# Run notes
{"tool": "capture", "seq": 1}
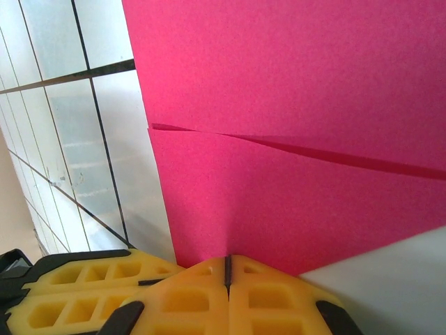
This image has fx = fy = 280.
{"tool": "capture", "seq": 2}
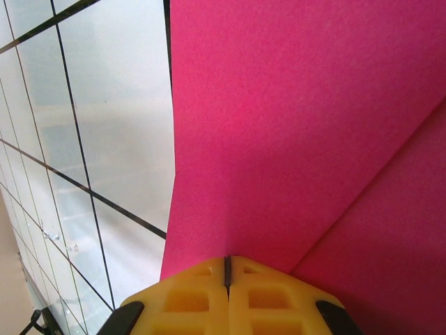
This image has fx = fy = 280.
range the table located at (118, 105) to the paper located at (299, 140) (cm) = 8.9
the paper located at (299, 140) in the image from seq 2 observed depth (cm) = 6.4
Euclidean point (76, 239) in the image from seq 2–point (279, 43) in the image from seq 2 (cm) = 23.8
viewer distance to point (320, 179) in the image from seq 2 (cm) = 6.3
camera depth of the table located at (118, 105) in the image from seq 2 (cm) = 12.2
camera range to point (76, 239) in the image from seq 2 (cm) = 23.4
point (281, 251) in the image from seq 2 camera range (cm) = 7.6
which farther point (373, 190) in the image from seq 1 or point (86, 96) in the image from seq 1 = point (86, 96) in the image from seq 1
